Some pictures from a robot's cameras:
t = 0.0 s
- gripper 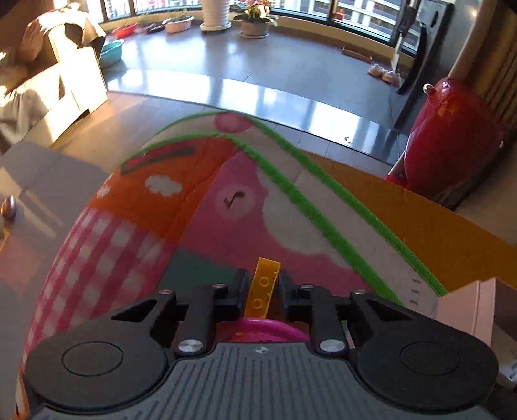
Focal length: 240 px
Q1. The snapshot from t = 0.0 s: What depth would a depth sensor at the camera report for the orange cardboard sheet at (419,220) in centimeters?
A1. 21.0 centimeters

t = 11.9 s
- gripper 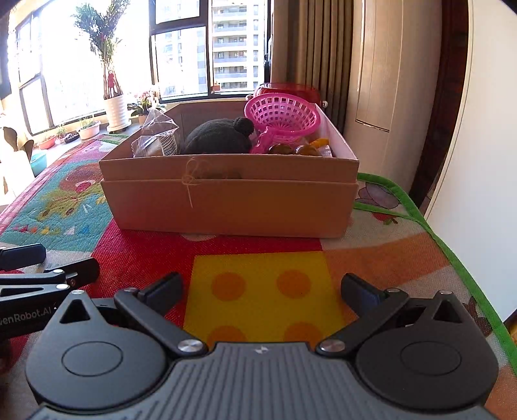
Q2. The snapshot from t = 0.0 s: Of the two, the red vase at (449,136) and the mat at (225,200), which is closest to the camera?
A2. the mat

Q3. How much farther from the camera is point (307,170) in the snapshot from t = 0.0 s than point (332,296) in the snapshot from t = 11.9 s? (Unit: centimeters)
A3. 8.1 centimeters

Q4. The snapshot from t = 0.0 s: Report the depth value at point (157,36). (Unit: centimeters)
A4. 183.6 centimeters

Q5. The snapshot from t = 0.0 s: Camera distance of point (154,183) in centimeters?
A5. 20.3 centimeters

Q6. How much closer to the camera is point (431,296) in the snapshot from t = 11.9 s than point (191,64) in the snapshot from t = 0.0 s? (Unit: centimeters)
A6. 130.2 centimeters

